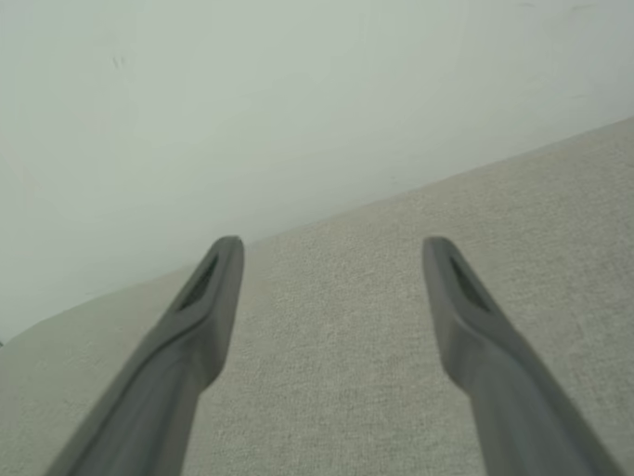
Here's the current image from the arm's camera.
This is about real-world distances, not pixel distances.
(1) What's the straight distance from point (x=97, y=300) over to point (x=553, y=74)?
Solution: About 0.655 m, straight-line.
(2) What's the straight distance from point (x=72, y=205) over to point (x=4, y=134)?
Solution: About 0.149 m, straight-line.
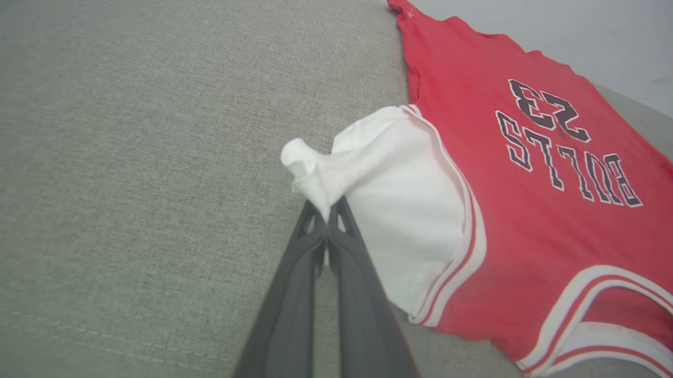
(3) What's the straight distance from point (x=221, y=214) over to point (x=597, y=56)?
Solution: About 0.870 m, straight-line.
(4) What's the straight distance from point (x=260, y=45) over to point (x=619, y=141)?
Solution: About 0.418 m, straight-line.
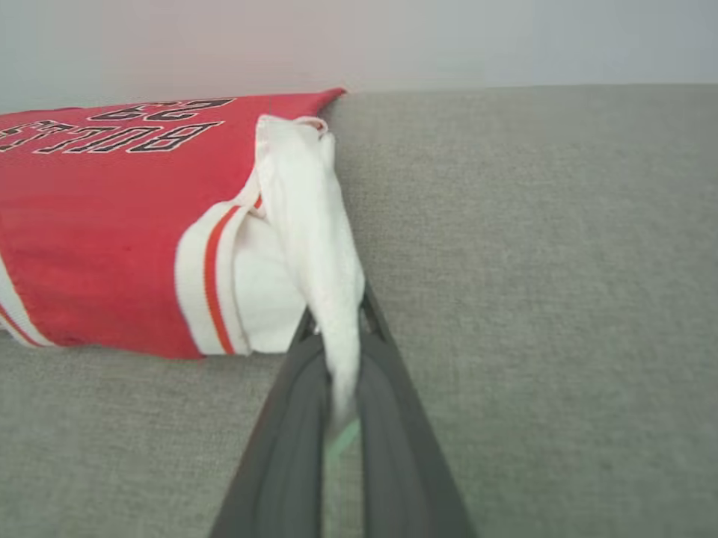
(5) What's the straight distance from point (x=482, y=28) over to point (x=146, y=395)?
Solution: About 0.448 m, straight-line.
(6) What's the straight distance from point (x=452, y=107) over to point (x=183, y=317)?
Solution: About 0.226 m, straight-line.
